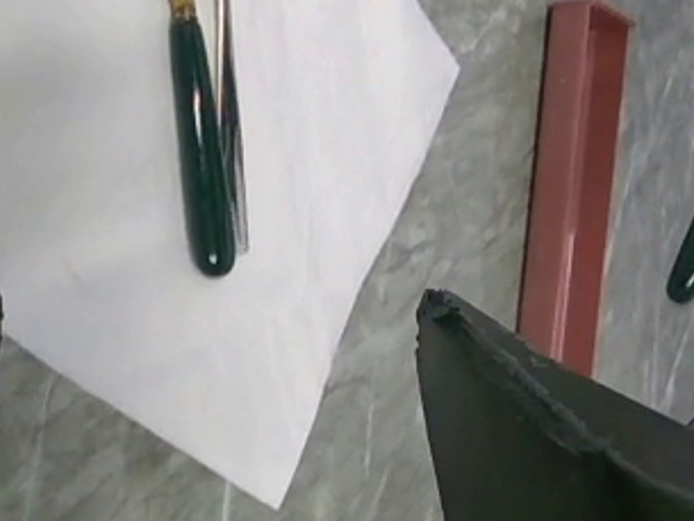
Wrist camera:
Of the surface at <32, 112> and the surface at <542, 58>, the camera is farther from the surface at <542, 58>.
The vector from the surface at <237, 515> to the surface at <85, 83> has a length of 6.3 in.
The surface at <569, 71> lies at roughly 17.2 in from the camera.
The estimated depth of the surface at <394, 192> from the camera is 14.5 in.
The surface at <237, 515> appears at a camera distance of 12.5 in.
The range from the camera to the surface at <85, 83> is 9.9 in.
